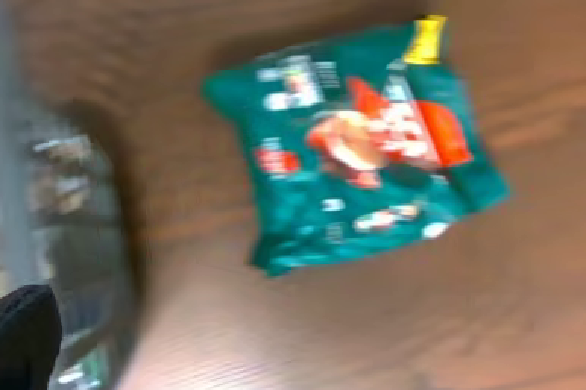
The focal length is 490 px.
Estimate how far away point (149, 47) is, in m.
0.486
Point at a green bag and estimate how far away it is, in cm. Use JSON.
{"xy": [348, 111], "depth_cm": 41.0}
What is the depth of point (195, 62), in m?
0.488
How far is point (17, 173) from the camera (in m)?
0.209
